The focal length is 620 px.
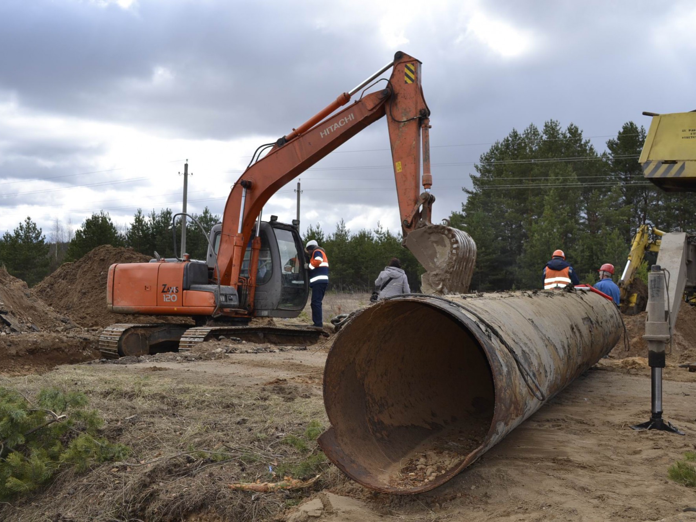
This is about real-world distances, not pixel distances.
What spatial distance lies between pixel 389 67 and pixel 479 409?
5858 millimetres

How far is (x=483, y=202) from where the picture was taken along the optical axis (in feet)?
117

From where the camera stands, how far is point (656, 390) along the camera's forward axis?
15.7 ft

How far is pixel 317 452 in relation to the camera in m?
4.26

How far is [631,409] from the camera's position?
5.66 metres

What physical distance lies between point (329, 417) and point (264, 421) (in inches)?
55.1

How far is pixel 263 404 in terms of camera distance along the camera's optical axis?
5681 millimetres

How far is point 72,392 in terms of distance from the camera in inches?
200

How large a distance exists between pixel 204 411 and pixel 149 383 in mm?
1596

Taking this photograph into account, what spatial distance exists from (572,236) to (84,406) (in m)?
29.9

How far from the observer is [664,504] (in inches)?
126

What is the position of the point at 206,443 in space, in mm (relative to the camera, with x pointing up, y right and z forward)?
(-1314, -1023, 4519)

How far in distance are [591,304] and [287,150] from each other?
18.4 ft

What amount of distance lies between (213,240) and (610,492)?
9.28 m

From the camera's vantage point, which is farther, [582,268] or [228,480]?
[582,268]

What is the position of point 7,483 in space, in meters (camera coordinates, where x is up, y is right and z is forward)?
(-1.47, -2.25, 4.16)

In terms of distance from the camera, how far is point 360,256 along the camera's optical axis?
3728 centimetres

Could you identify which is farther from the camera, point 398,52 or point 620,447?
point 398,52

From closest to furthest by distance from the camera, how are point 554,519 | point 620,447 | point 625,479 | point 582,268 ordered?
1. point 554,519
2. point 625,479
3. point 620,447
4. point 582,268

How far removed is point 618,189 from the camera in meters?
32.0

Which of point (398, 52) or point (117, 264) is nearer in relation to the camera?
point (398, 52)

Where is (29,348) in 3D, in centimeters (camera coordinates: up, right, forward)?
(-144, -525, 1035)

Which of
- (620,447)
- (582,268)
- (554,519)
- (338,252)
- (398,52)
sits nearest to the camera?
(554,519)
